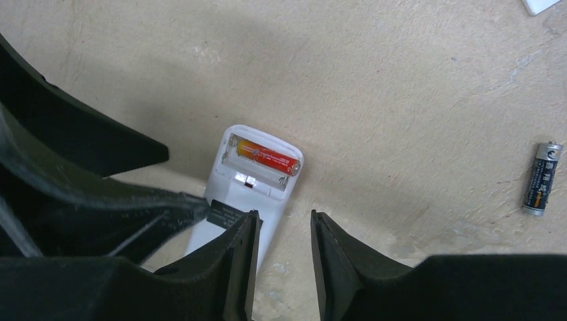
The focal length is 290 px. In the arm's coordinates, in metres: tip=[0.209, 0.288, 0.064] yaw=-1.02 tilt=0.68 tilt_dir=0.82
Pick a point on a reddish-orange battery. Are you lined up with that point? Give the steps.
Reddish-orange battery: pixel (253, 150)
Going straight down, the gripper lands at: (301, 190)
Gap right in the image ≈ -0.028 m
Gap up in the image ≈ 0.029 m
Image right, in the arm's axes = (cos(yaw), sin(yaw)) = (cos(-1.02), sin(-1.02)) = (0.523, -0.852)
Image up, in the arm's axes = (-sin(yaw), cos(yaw)) = (0.852, 0.523)
Move = gap right × image right + gap up × image up = -0.028 × (0.523, -0.852) + 0.029 × (0.852, 0.523) = (0.010, 0.039) m
Target = tip + move = (0.209, 0.288) + (0.010, 0.039) = (0.219, 0.327) m
Length of the move = √(0.010² + 0.039²) = 0.040 m
Lined up (within 0.02 m)? 0.040 ≥ 0.02, so no
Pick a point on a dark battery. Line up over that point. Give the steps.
Dark battery: pixel (548, 154)
Going straight down, the gripper lands at: (301, 190)
Gap right in the image ≈ 0.140 m
Gap up in the image ≈ 0.030 m
Image right, in the arm's axes = (cos(yaw), sin(yaw)) = (cos(-1.02), sin(-1.02)) = (0.523, -0.852)
Image up, in the arm's axes = (-sin(yaw), cos(yaw)) = (0.852, 0.523)
Move = gap right × image right + gap up × image up = 0.140 × (0.523, -0.852) + 0.030 × (0.852, 0.523) = (0.099, -0.104) m
Target = tip + move = (0.209, 0.288) + (0.099, -0.104) = (0.308, 0.184) m
Length of the move = √(0.099² + (-0.104)²) = 0.144 m
Lined up before moving (within 0.02 m)? 0.144 ≥ 0.02, so no
